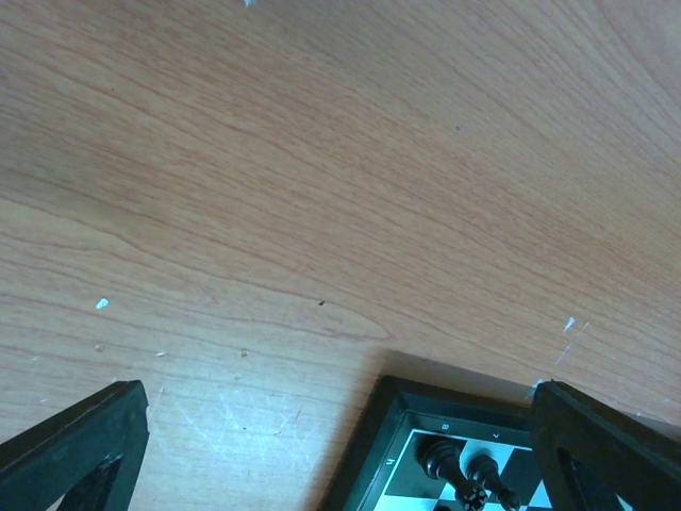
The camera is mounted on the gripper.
Is the separation between the spot at (599, 424) and the camera under 34 mm?
=> No
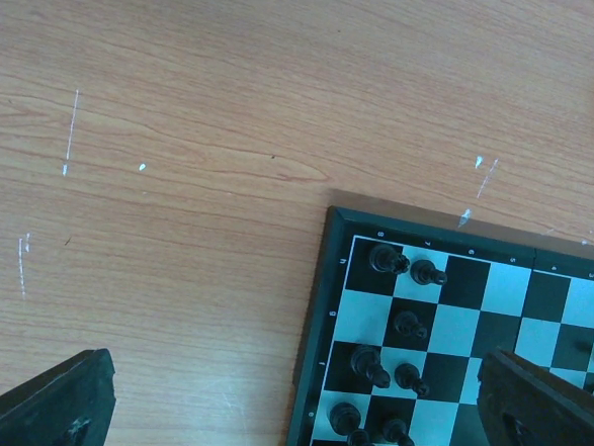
Is the separation between the spot at (348, 5) and the camera under 400 mm?
=> Yes
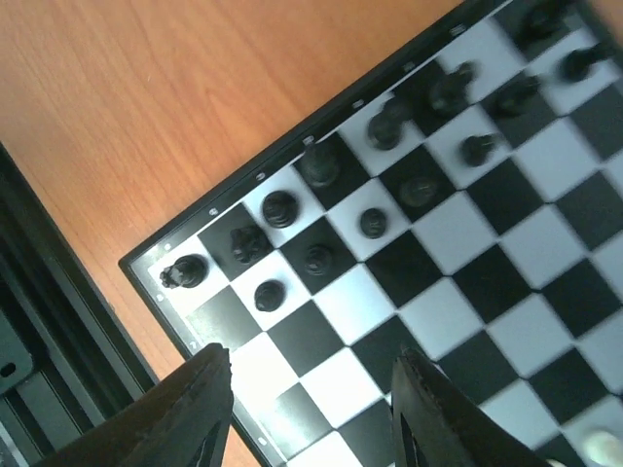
Is the separation between the spot at (534, 31) and the camera under 100 mm?
=> No
